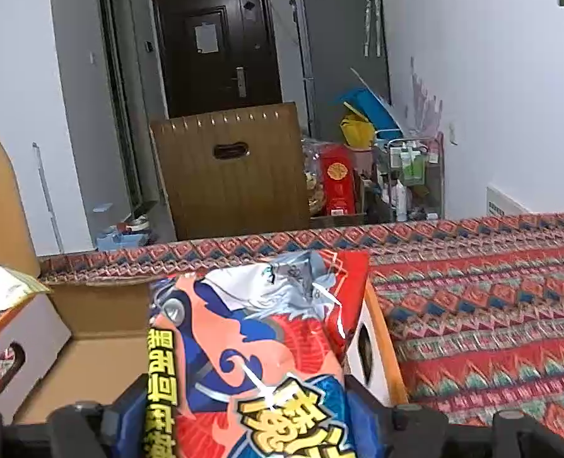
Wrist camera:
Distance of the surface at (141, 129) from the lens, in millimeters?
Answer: Estimated at 3975 mm.
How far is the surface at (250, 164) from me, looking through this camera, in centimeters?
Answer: Depth: 121.4 cm.
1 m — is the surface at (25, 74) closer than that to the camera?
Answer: Nope.
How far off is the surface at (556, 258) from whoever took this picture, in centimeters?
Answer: Around 53.5 cm.
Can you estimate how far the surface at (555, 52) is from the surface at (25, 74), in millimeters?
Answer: Somewhere around 2730 mm.
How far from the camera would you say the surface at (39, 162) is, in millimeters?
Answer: About 2639 mm.
